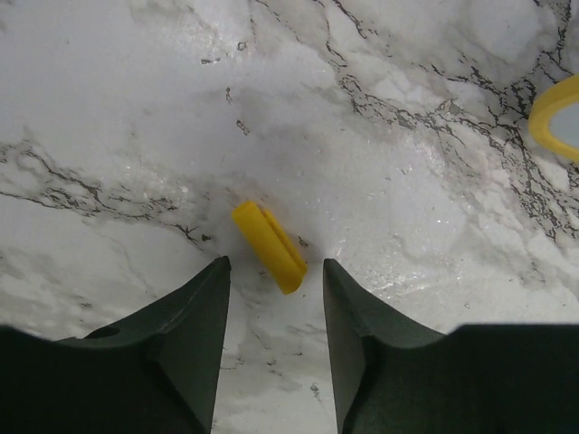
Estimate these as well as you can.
> depth of the spot at pixel (552, 83)
Give it in millimetres. Roughly is fine.
The camera is 141 mm from the spot at pixel (552, 83).
> depth of the spot at pixel (187, 321)
Give it in millimetres. Roughly is fine.
The camera is 87 mm from the spot at pixel (187, 321).
> depth of the spot at pixel (184, 29)
Give it in millimetres. Roughly is fine.
The camera is 122 mm from the spot at pixel (184, 29).
> depth of the spot at pixel (343, 391)
Give it in millimetres. Roughly is fine.
The camera is 98 mm from the spot at pixel (343, 391).
> depth of the spot at pixel (491, 139)
Give it in millimetres. Roughly is fine.
The camera is 146 mm from the spot at pixel (491, 139).
